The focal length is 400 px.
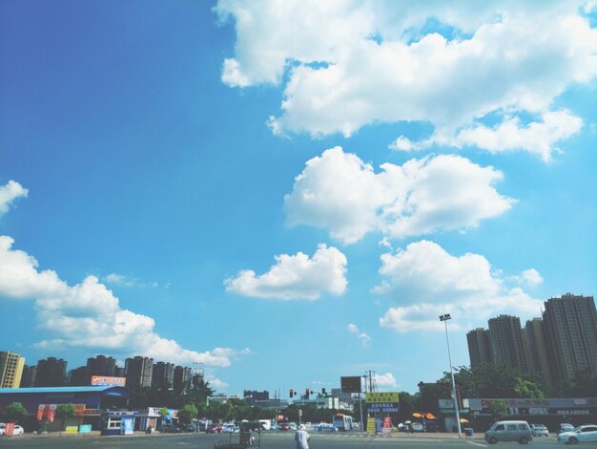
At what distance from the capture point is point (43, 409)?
63.6m

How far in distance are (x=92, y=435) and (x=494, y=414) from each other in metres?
56.5

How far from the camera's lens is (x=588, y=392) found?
72.6 meters

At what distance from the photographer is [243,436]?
2095 cm

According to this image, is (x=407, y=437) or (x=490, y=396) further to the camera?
(x=490, y=396)

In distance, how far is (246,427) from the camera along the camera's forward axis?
22203 millimetres

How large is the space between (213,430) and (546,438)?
157 feet

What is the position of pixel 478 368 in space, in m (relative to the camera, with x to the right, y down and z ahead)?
(34.57, 27.60, 77.44)

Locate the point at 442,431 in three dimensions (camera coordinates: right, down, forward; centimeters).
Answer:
(2363, 3377, 6588)

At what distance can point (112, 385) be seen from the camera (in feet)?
247

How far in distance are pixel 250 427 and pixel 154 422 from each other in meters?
62.8

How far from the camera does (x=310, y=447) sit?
28875mm

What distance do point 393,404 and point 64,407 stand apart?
4949 centimetres

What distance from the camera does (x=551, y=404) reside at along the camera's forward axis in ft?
190

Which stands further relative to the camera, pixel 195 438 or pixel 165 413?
pixel 165 413

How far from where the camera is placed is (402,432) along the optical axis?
215 ft

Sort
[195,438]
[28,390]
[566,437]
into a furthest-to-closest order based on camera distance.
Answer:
[28,390] > [195,438] > [566,437]

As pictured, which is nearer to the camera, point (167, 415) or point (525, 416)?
point (525, 416)

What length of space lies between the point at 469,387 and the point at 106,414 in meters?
63.3

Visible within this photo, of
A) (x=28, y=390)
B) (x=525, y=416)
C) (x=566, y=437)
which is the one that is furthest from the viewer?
(x=28, y=390)

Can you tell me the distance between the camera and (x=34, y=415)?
6712 cm

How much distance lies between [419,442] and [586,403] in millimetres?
37974

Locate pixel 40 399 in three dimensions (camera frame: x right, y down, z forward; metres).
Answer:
(-44.00, 29.85, 68.69)
